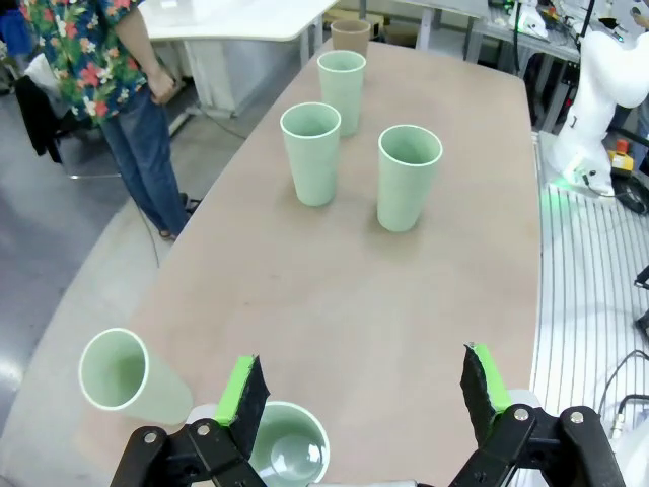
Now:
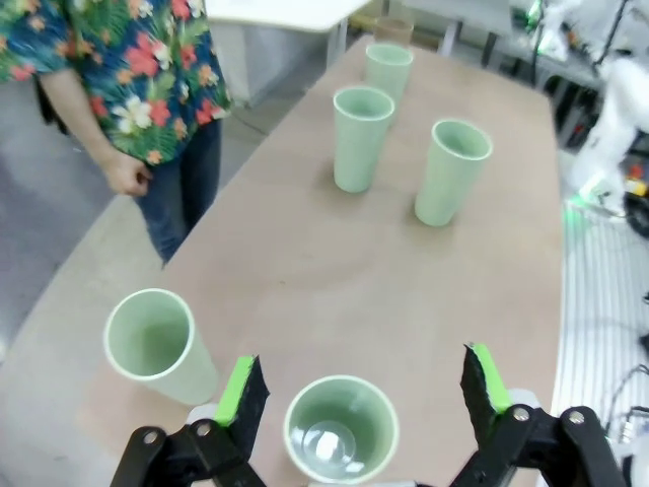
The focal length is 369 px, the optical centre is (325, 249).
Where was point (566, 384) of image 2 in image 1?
[554, 376]
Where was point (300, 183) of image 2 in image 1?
[265, 201]
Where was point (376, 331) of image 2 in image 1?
[341, 343]
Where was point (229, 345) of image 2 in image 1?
[203, 367]
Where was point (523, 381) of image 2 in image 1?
hidden
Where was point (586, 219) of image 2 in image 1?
[572, 201]
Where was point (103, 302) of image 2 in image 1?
[110, 324]
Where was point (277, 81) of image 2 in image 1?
[261, 87]
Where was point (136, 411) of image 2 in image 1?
[125, 432]
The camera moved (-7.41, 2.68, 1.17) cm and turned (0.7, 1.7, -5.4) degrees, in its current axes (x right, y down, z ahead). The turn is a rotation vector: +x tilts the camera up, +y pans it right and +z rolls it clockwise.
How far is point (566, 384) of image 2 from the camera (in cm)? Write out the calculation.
In image 1: (554, 376)
Lens distortion: too large to triangulate
Depth ≈ 57.8 cm
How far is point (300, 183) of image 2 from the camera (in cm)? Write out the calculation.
In image 1: (265, 201)
Lens distortion: small
Without the rotation = (265, 201) rotated by (-0.7, -1.7, 5.4) degrees = (258, 199)
Disparity in x = 258 - 300 = -42 px
Pixels from centre = 258 - 325 = -67 px
Depth = (focal length · move right - pixels from centre · move ahead) / disparity = (369 · (-7.41) - (-67) · 1.17) / (-42) = (-2734.29 - (-78.39)) / (-42) = -2655.9 / (-42) = 63.2 cm
